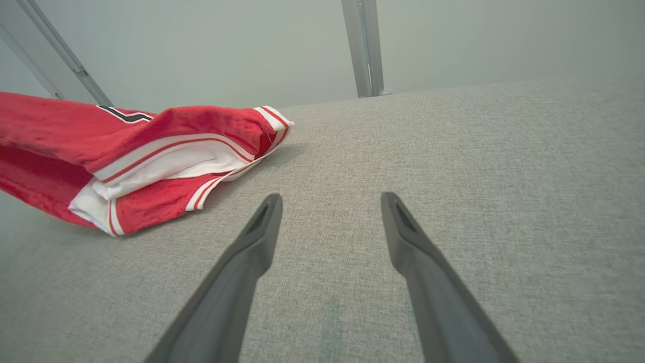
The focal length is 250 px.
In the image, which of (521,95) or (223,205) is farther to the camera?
(521,95)

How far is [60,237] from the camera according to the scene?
0.942ft

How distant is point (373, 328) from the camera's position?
136mm

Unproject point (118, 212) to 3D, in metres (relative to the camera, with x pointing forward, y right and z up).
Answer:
(0.238, -0.200, -0.030)

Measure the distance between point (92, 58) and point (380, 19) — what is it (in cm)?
97.2

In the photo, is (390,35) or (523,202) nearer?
(523,202)

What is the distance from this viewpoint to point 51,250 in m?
0.273

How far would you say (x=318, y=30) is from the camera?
1.948 ft

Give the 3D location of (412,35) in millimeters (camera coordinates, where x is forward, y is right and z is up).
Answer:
(558, 205, 331)

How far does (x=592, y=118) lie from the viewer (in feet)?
0.706

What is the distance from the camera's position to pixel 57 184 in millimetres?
247

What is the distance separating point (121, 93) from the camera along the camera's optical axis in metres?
0.907

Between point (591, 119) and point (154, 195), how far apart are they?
1.365 feet

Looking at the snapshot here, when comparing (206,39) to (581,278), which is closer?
(581,278)

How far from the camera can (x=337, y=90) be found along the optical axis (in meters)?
0.685

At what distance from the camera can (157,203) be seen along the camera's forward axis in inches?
9.38

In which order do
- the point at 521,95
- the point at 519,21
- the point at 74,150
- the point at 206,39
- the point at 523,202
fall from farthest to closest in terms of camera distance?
the point at 206,39 → the point at 519,21 → the point at 521,95 → the point at 74,150 → the point at 523,202

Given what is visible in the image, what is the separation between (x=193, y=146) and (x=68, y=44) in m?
1.037

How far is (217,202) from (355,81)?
0.535 m

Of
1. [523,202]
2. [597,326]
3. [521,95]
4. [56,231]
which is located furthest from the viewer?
[56,231]

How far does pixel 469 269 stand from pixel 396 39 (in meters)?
0.580

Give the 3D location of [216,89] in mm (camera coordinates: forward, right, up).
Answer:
(782, -336, 290)

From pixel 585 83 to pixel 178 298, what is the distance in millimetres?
453
